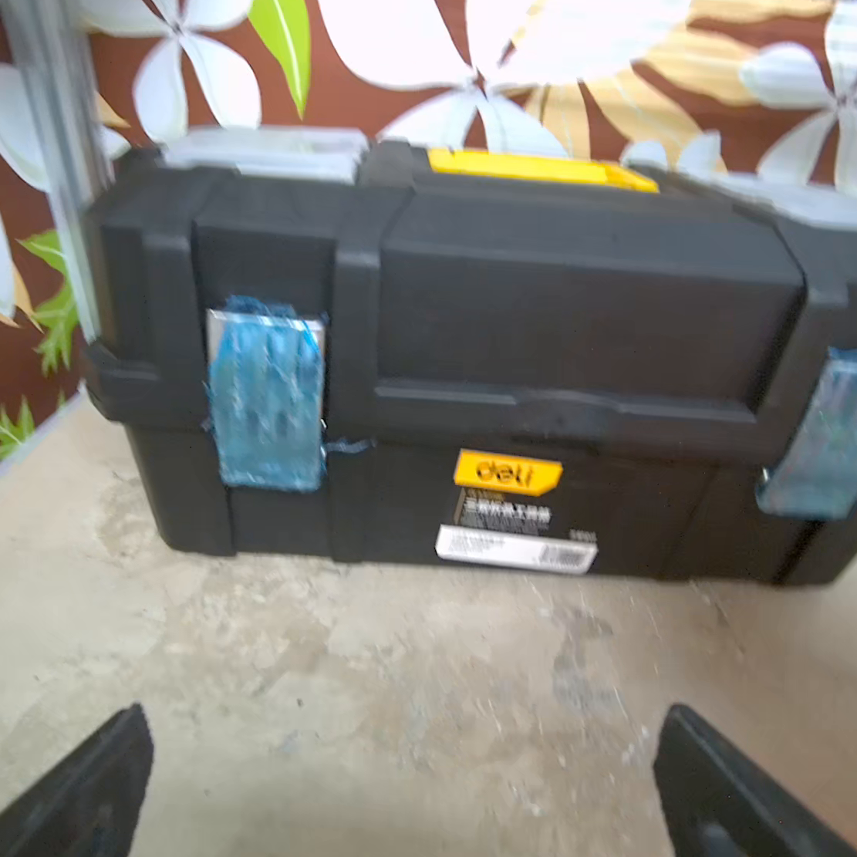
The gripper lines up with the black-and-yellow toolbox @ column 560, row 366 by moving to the right.
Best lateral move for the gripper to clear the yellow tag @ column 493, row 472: left.
